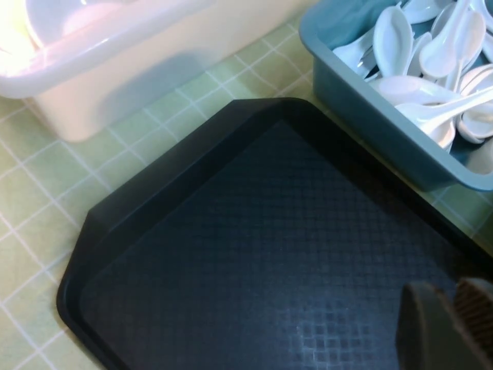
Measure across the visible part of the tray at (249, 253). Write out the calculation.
Actual span ≈ 34.4 cm
Opposite edges: (80, 234), (462, 234)
Span in pixels = 462 - 80 = 382 px
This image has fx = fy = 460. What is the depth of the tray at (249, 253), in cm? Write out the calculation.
Distance from the camera = focal length · actual span / span in pixels = 460 · 34.4 / 382 = 41.4 cm
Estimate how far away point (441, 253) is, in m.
0.45
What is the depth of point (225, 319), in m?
0.39
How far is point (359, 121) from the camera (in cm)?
45.9
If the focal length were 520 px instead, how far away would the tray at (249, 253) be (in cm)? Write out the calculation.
Distance from the camera = focal length · actual span / span in pixels = 520 · 34.4 / 382 = 46.8 cm
